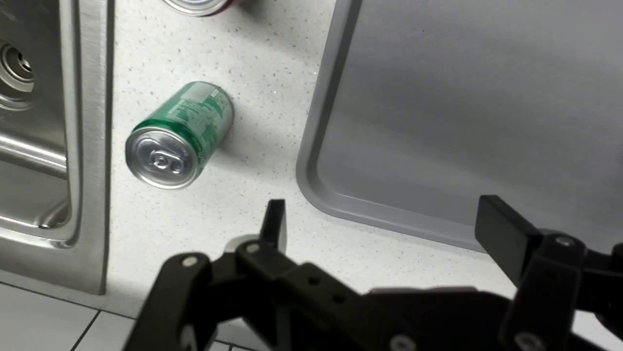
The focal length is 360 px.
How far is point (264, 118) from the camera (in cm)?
35.0
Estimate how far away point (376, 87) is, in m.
0.321
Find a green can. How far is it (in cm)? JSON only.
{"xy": [174, 140], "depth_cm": 25.2}
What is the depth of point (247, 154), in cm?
37.2
